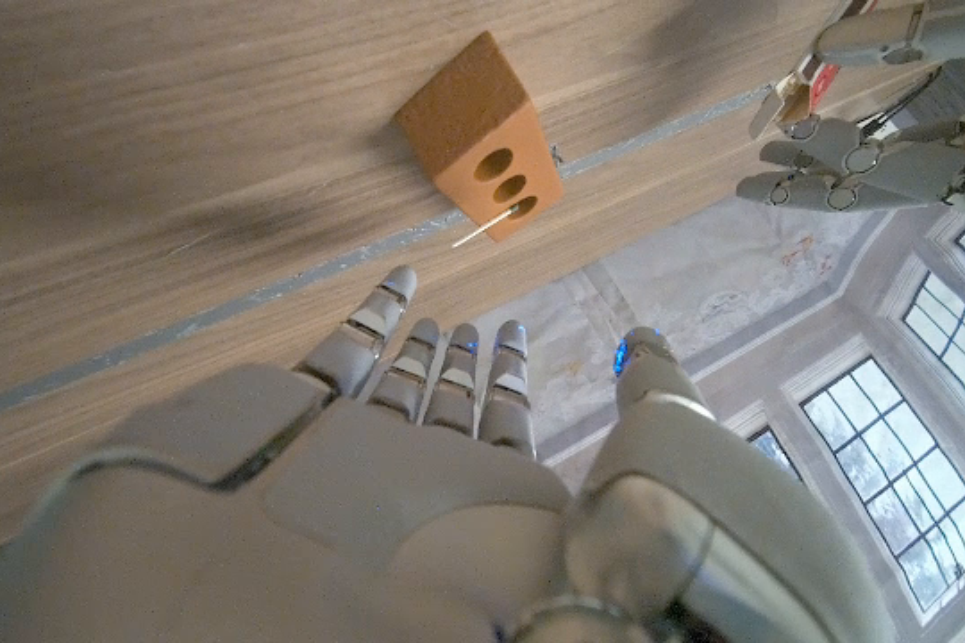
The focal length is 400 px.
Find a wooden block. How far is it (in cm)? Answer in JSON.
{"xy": [469, 118], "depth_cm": 17.2}
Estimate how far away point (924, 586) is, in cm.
51.6
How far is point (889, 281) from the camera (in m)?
0.668
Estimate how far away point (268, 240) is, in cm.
21.6
